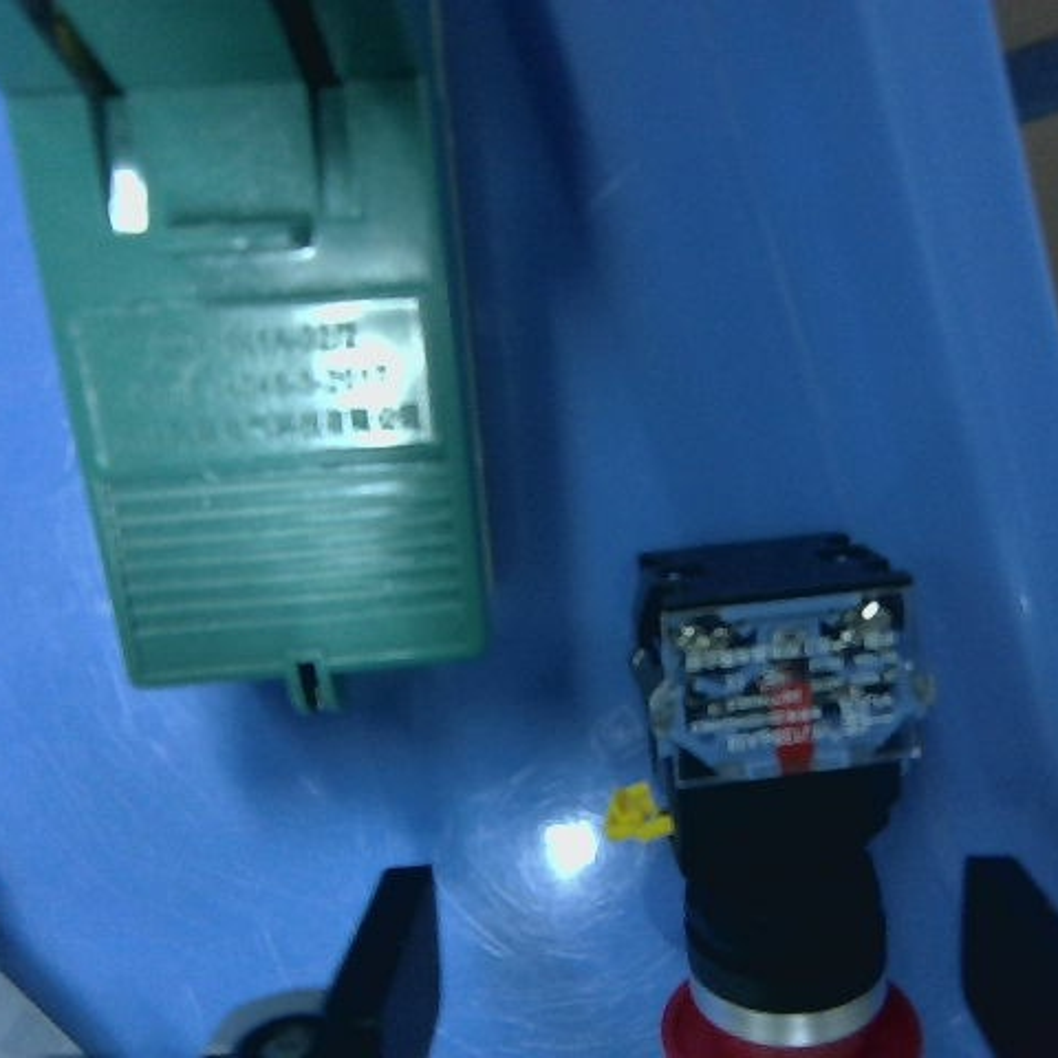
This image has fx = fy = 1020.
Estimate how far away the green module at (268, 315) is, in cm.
10.9
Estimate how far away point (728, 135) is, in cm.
13.8
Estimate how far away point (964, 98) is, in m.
0.12
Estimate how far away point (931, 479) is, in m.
0.14
